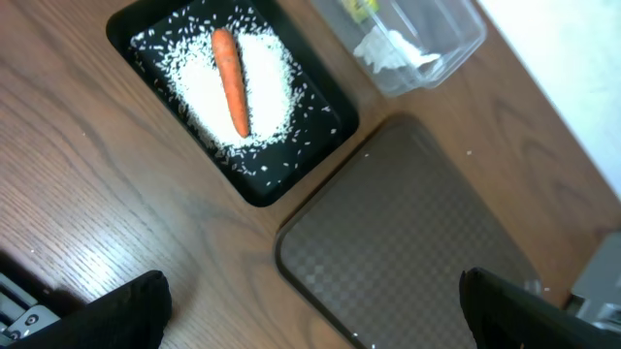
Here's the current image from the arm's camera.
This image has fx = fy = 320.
### how much left or right till im lined up with the carrot at (223, 42)
In cm, please.
10.8 centimetres left.

### how far in front of the tool tip is the carrot at (223, 42), along the approach
In cm, please.
34.2 centimetres.

### Gripper vs the carrot at (223, 42) in the camera picture: move up or move down to point straight at it?
Up.

